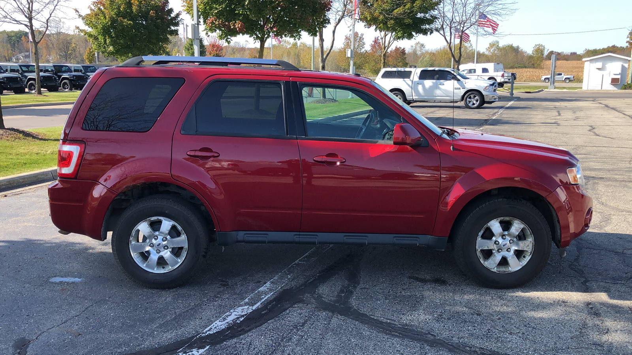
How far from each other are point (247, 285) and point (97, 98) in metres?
2.05

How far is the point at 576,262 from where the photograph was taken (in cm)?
488

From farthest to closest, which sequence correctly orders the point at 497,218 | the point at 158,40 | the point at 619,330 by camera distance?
1. the point at 158,40
2. the point at 497,218
3. the point at 619,330

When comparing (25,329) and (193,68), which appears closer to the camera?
(25,329)

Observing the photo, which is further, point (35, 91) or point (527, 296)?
point (35, 91)

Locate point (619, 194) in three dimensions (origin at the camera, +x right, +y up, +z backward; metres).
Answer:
(4.55, -0.26, -7.49)

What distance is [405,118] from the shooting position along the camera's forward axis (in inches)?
168

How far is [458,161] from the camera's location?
410 centimetres

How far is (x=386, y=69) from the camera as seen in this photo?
25.9 m

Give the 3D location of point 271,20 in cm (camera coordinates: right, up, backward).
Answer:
(-168, 602, -1916)

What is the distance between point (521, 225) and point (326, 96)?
2028 mm

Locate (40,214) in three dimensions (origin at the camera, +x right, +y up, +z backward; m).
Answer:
(-3.62, -0.49, -6.58)

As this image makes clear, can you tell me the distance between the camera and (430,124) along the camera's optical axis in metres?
4.48

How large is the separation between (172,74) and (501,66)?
4188cm

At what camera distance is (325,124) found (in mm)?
4262

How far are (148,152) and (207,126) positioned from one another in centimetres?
53

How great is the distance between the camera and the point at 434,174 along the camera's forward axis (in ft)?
13.4

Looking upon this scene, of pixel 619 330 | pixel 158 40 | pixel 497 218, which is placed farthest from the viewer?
pixel 158 40

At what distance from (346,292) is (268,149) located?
1.36 meters

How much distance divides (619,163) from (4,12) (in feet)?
81.2

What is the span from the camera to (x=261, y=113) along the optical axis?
4.25 meters

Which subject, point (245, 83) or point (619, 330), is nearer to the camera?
point (619, 330)

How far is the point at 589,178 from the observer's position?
8.57 metres
